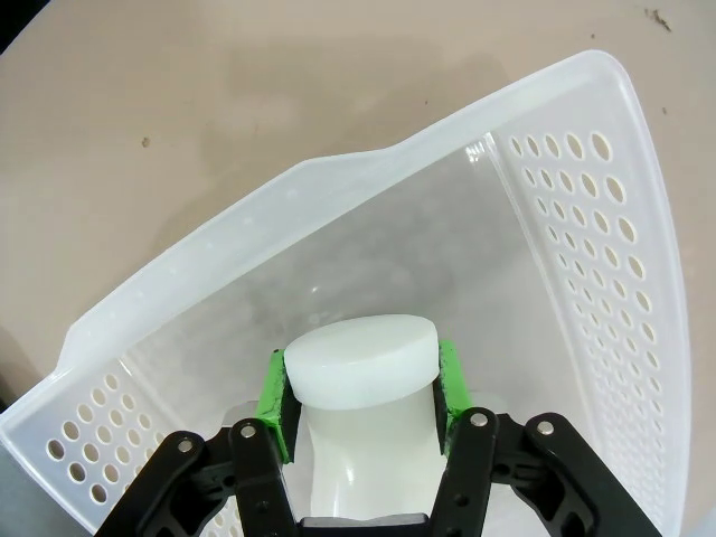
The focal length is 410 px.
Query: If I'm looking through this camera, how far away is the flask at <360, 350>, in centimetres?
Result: approximately 12.7 centimetres
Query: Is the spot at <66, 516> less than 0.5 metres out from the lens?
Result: yes
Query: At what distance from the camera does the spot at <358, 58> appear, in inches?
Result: approximately 5.1 inches
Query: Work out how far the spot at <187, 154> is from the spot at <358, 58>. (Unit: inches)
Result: approximately 2.8 inches
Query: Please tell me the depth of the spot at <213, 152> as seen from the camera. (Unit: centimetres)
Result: approximately 13.8 centimetres
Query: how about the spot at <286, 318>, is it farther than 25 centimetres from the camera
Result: no
